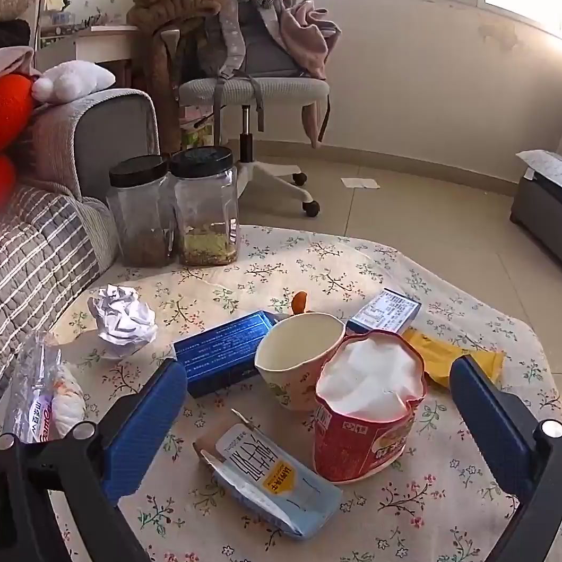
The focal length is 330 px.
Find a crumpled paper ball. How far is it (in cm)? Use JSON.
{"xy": [120, 318], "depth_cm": 30.9}
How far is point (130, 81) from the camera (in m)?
1.163
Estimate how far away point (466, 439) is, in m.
0.264
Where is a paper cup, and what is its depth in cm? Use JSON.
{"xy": [295, 360], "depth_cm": 26.4}
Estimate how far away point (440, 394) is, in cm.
31.0
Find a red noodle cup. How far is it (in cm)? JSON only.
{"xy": [367, 424], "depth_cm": 20.0}
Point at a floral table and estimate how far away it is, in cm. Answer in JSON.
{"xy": [431, 530], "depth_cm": 19.4}
